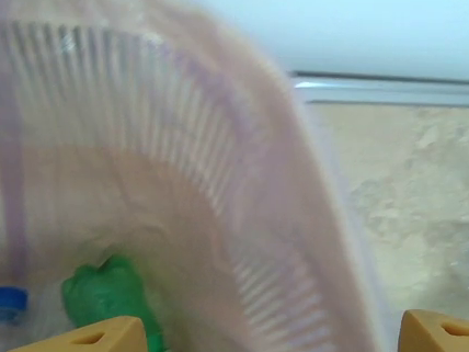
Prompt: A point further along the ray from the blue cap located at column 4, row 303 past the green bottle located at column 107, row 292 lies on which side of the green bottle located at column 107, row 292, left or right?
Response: right

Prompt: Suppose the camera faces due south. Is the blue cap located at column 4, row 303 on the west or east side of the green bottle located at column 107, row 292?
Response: east

